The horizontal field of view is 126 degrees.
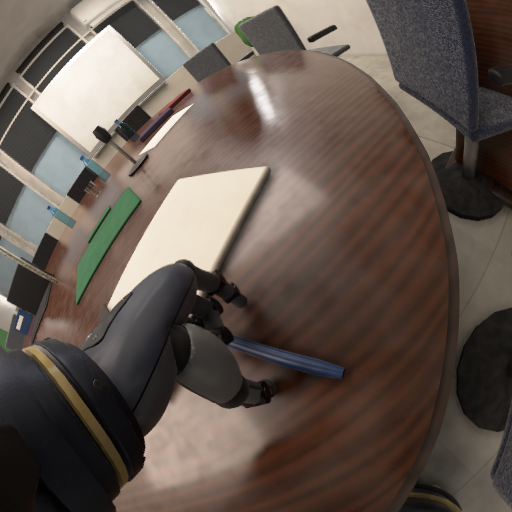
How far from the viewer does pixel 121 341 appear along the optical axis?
0.070m

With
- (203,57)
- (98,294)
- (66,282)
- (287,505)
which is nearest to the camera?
(287,505)

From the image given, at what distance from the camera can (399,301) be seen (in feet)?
0.475

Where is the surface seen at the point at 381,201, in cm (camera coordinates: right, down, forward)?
(11.5, -5.0, 18.9)

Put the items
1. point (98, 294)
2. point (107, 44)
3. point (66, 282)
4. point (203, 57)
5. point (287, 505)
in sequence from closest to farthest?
point (287, 505)
point (98, 294)
point (66, 282)
point (203, 57)
point (107, 44)

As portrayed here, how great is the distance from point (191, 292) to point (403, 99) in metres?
1.958

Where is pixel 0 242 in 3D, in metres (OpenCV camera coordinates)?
(-4.594, -0.243, 2.370)

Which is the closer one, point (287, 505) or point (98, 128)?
point (287, 505)

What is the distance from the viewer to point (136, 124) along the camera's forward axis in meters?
2.000

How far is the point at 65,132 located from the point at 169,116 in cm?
284.3

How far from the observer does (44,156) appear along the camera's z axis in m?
2.355

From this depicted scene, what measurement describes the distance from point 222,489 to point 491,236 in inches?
45.19

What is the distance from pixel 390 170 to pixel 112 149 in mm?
3914

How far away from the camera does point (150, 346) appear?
0.243 feet

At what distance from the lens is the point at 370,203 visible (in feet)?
0.640

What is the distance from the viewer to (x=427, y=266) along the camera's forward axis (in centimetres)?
14.3

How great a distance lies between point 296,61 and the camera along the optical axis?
52.4cm

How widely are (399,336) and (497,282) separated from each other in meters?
0.911

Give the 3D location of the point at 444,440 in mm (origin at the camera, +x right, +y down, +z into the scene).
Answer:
(631, 618, 418)

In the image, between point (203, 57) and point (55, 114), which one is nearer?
point (203, 57)

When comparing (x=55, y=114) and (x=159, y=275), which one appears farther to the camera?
(x=55, y=114)

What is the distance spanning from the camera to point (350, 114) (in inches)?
10.68

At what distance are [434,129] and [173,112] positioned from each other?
155.2 centimetres
